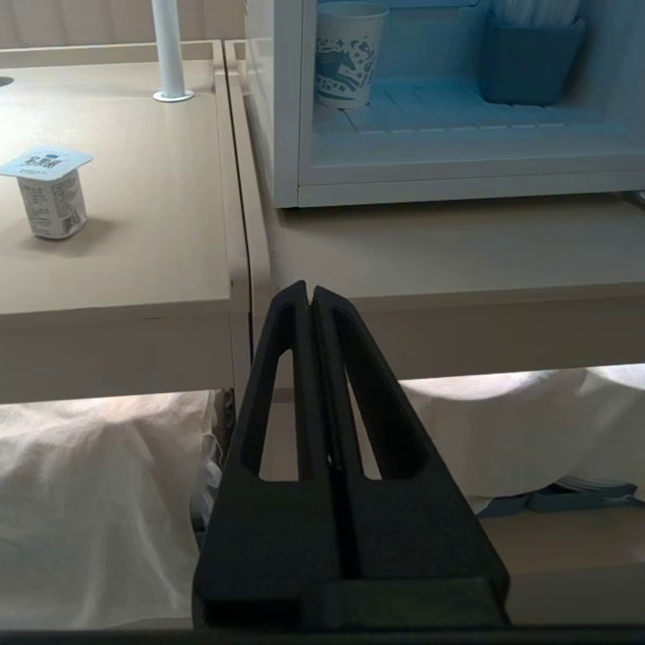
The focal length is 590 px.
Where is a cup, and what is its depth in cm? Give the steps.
Pixel: (48, 193)
Edge pixels: (33, 148), (82, 228)
Apparent size = √((82 − 33)² + (228 − 148)²) = 94 px
Physical size ≈ 7.9 cm
Distance from the camera = focal length × physical size / apparent size = 590 × 7.9 / 94 = 49.6 cm
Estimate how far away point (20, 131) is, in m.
0.730
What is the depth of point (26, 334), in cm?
45.1
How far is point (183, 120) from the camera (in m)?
0.748
